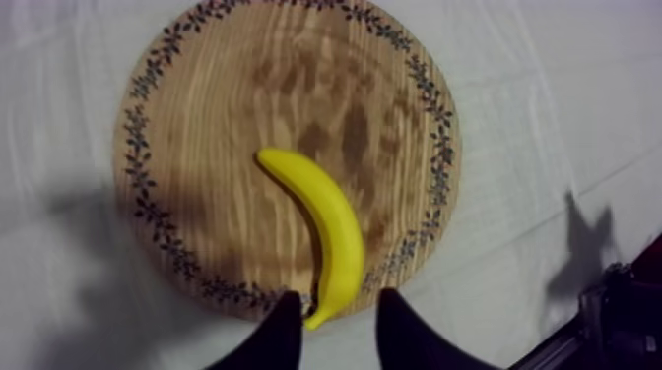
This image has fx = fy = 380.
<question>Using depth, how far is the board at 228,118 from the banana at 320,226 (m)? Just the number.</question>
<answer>0.131</answer>
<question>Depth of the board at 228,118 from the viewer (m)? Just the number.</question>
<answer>0.340</answer>
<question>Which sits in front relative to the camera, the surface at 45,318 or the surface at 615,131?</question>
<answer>surface at 45,318</answer>
